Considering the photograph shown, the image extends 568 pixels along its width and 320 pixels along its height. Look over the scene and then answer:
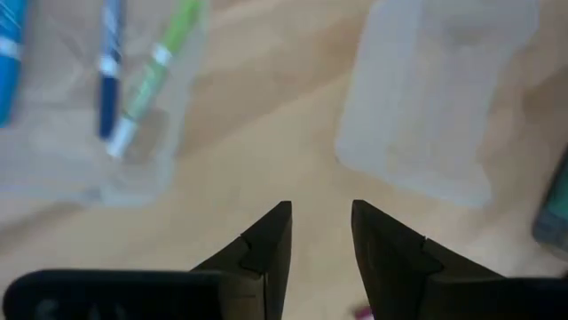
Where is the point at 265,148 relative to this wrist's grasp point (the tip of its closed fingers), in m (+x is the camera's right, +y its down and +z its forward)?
(-0.029, -0.032, 0.156)

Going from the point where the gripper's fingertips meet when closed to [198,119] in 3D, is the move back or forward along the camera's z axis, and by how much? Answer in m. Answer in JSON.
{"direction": "forward", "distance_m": 0.131}

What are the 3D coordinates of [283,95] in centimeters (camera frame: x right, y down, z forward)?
(-0.3, -6.3, 26.6)

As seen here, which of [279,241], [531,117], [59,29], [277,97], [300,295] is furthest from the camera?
[531,117]

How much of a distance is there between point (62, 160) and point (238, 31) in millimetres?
169

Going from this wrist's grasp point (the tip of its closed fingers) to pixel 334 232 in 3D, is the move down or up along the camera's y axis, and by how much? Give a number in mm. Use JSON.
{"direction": "down", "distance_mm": 54}

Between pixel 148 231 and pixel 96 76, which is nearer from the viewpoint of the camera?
pixel 96 76

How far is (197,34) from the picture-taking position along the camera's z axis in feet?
0.76

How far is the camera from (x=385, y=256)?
0.07 metres

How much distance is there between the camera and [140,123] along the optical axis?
0.733 feet

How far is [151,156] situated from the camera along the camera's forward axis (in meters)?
0.23

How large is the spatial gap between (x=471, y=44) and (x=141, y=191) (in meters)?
0.40

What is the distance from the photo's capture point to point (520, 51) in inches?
15.17

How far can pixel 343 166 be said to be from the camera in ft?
0.98

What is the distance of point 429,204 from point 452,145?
3.09 inches

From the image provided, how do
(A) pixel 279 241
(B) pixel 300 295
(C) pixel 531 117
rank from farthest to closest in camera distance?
(C) pixel 531 117, (B) pixel 300 295, (A) pixel 279 241

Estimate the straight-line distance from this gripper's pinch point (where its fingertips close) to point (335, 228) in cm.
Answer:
20.7

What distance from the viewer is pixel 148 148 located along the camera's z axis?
228mm

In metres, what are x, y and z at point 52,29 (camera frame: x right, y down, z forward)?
(-0.161, -0.092, 0.196)

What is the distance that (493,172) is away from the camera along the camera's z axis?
0.40 meters

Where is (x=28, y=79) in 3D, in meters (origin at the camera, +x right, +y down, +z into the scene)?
(-0.177, -0.057, 0.195)

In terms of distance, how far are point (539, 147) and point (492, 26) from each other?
0.20 metres

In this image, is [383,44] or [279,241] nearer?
[279,241]

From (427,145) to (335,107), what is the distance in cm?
13.5

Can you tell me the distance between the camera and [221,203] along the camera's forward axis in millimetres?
256

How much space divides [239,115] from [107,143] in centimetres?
10.5

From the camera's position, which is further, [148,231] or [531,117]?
[531,117]
